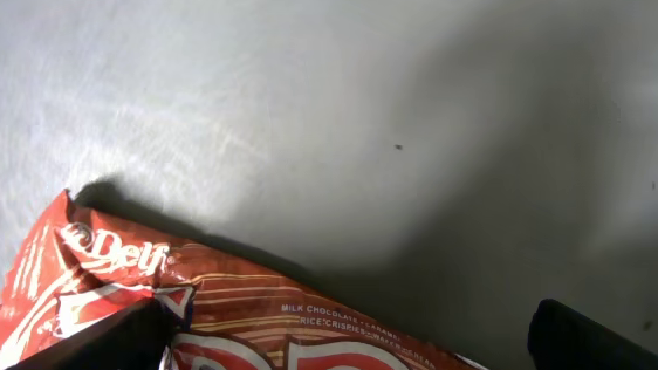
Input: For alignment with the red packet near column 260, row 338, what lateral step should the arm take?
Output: For the red packet near column 260, row 338: 0.020 m to the left.
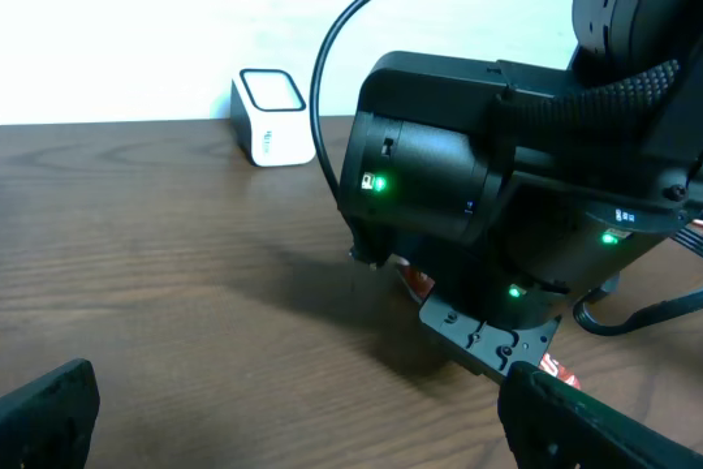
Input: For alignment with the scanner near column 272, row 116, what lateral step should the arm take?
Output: For the scanner near column 272, row 116: 0.028 m to the left.
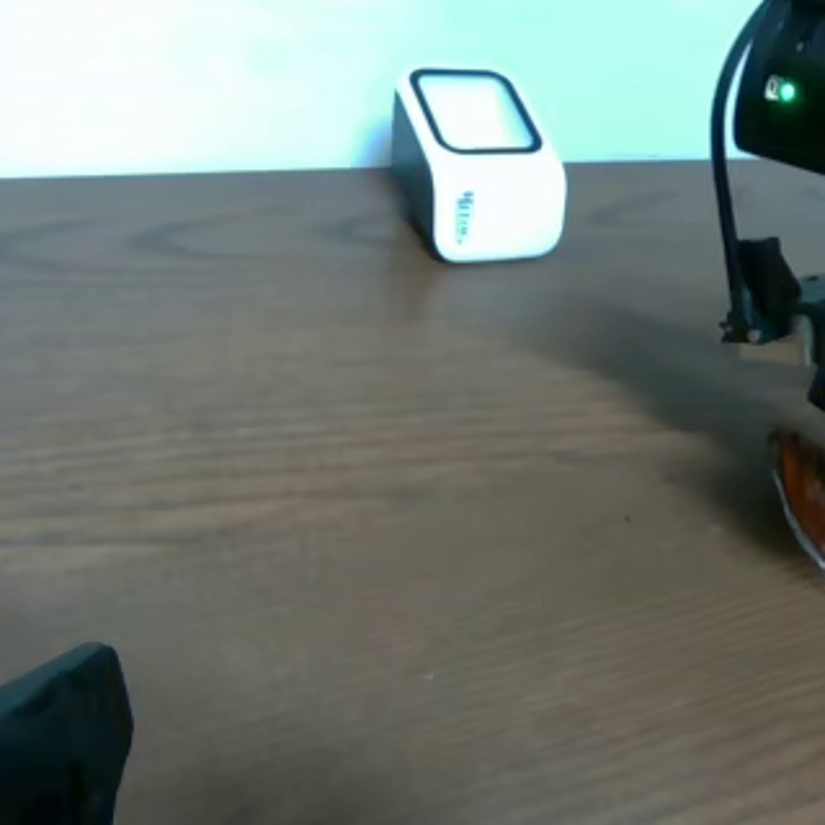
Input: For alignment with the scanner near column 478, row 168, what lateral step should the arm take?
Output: For the scanner near column 478, row 168: 0.026 m to the left.
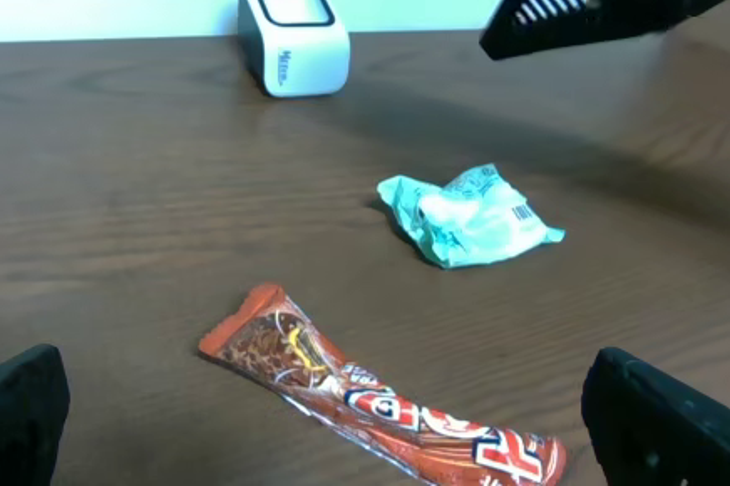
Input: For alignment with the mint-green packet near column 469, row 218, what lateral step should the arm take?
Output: For the mint-green packet near column 469, row 218: 0.102 m to the right.
